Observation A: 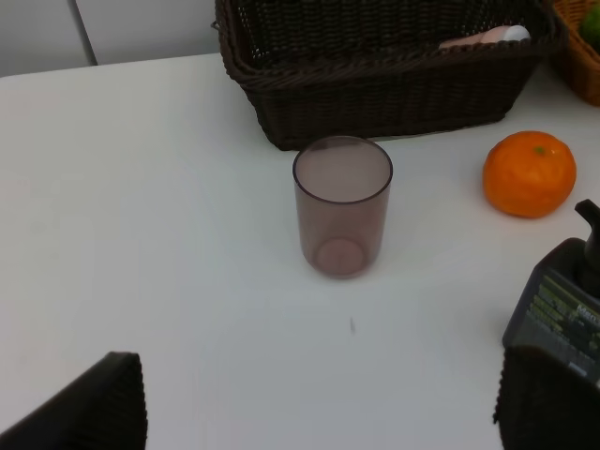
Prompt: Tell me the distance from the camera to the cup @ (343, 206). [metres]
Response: Around 0.377 m.

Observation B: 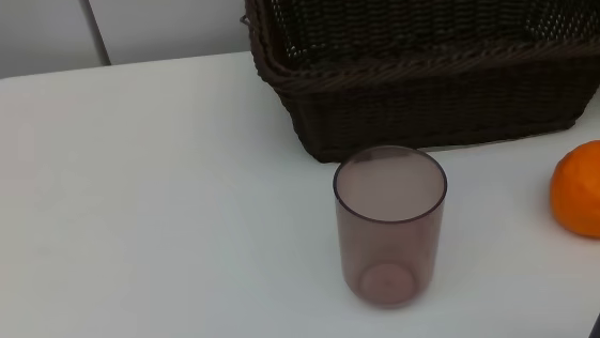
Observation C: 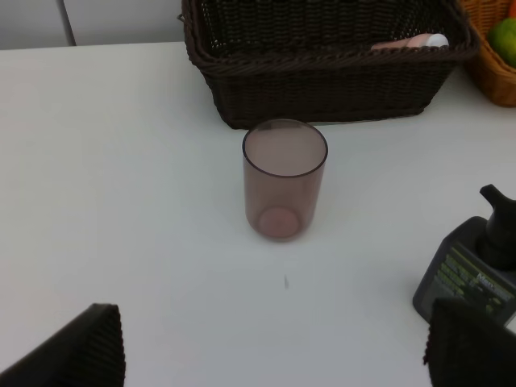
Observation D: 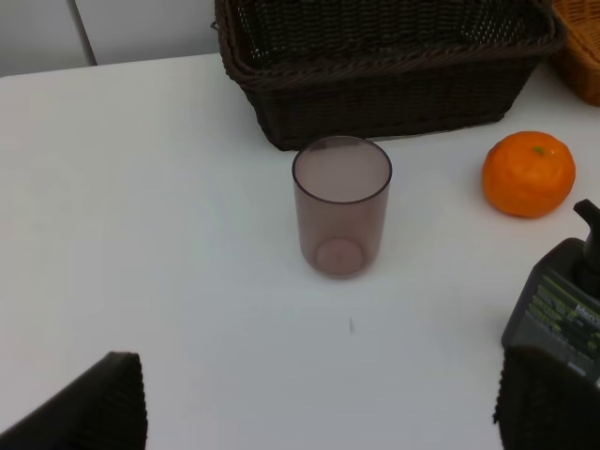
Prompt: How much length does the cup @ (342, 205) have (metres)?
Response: Looks like 0.112 m.

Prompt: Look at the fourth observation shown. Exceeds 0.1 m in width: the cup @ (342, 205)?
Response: no

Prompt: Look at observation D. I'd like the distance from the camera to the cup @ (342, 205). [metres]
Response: Depth: 0.376 m.

